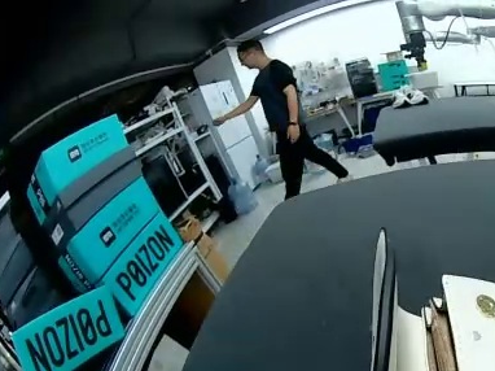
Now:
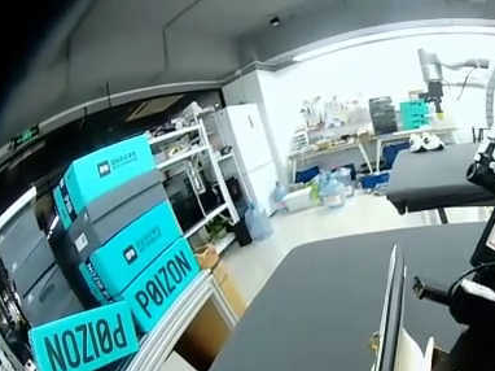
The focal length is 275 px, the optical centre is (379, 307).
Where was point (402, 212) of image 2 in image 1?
[391, 163]
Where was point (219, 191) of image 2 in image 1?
[199, 170]
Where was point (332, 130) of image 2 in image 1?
[310, 98]
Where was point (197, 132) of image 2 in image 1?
[171, 116]
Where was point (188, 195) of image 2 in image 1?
[168, 179]
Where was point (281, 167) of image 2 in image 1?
[261, 140]
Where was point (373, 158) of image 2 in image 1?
[355, 122]
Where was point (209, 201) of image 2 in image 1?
[190, 183]
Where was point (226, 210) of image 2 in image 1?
[208, 189]
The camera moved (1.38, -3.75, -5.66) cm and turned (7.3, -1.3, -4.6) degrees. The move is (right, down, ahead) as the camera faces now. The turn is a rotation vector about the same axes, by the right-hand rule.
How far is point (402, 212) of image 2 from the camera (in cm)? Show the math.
Match in image 1: (391, 163)
Lens distortion: too large to triangulate
Depth by eye ≈ 109.0 cm
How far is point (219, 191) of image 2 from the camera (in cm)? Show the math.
Match in image 1: (199, 170)
Lens distortion: too large to triangulate
Depth by eye ≈ 317.2 cm
